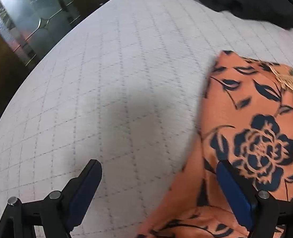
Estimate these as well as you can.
Along the camera's viewing axis, the point at (261, 161) is 0.109 meters out.
The camera sees the orange floral garment at (278, 147) at a depth of 0.110 meters.
From the viewpoint of this photo, the point at (157, 187) is 0.139 meters away.
The segment joining the point at (261, 161) and the point at (225, 152) has a length of 0.035 meters.
Between the point at (225, 152) and the point at (259, 24), the lens is nearest to the point at (225, 152).
Along the camera's viewing axis, the quilted bed at (105, 94) is 0.205 meters out.
Between the point at (157, 187) and the quilted bed at (105, 94), the distance is 0.131 meters.
